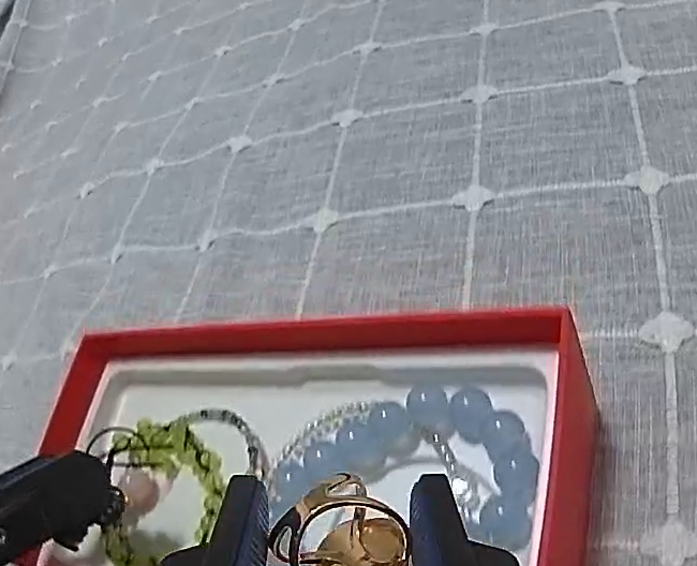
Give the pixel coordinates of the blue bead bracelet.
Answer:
[473,429]

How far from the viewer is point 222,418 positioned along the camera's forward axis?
0.210 m

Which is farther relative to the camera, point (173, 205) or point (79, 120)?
point (79, 120)

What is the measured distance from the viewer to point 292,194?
1.089 feet

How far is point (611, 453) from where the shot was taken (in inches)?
7.31

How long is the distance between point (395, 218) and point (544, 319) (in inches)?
5.40

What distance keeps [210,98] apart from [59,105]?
0.879ft

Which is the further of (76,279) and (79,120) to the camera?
(79,120)

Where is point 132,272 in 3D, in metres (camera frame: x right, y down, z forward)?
(-0.121, -0.007, 0.358)

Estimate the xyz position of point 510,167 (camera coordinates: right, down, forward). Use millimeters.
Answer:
(70, -50, 276)

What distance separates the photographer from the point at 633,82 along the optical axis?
0.913ft

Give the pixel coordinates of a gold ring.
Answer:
[347, 559]

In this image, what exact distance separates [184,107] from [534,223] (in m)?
0.304

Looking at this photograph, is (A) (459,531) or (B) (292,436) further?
(B) (292,436)

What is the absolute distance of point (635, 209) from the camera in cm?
23.6

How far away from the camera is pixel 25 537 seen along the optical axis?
0.149 meters

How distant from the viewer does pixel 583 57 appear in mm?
303

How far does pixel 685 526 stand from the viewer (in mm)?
161

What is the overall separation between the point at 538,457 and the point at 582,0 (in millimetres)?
289
